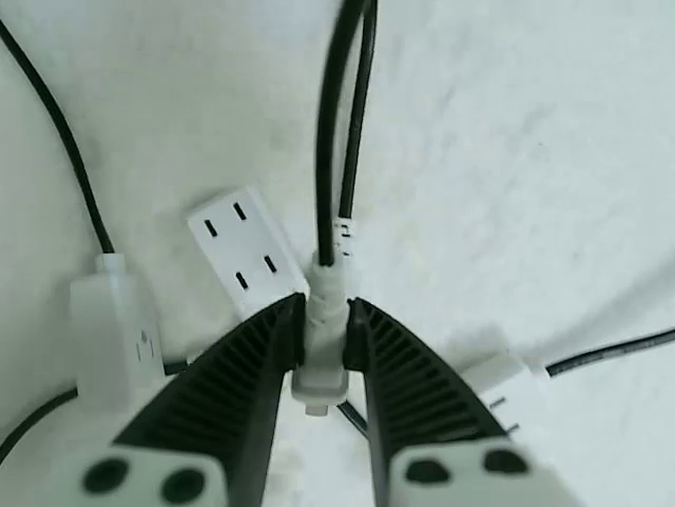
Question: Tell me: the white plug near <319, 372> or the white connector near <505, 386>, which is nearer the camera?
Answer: It's the white plug.

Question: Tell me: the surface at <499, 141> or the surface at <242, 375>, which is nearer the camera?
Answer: It's the surface at <242, 375>.

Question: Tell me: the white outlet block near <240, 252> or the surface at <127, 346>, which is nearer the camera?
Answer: It's the surface at <127, 346>.

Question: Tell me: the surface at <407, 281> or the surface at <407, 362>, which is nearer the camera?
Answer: It's the surface at <407, 362>.

